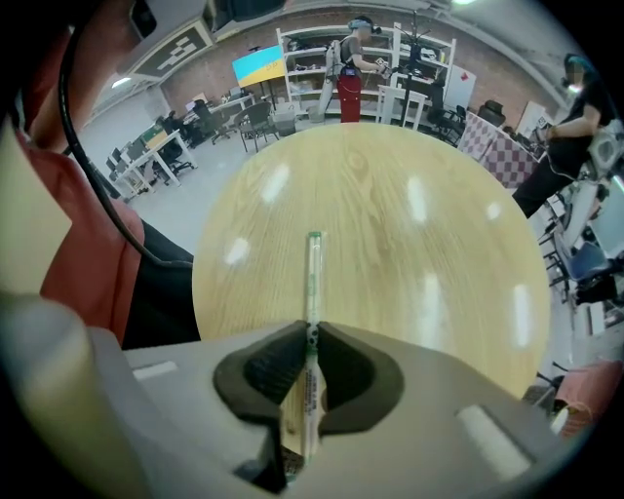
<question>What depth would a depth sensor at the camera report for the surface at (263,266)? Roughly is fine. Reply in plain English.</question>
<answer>Around 14 cm.</answer>
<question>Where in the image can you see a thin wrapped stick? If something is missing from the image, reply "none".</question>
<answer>(312,279)</answer>
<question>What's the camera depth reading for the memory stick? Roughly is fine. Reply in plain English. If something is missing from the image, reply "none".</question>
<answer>none</answer>
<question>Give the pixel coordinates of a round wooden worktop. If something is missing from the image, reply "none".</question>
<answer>(409,215)</answer>
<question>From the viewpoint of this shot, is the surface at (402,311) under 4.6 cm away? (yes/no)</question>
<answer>no</answer>
